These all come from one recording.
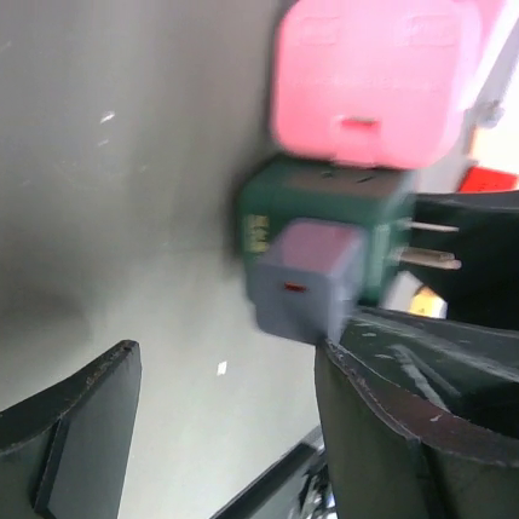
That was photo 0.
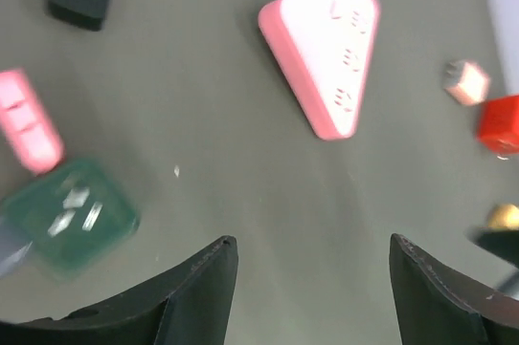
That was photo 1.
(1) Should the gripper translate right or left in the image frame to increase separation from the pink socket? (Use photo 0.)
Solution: left
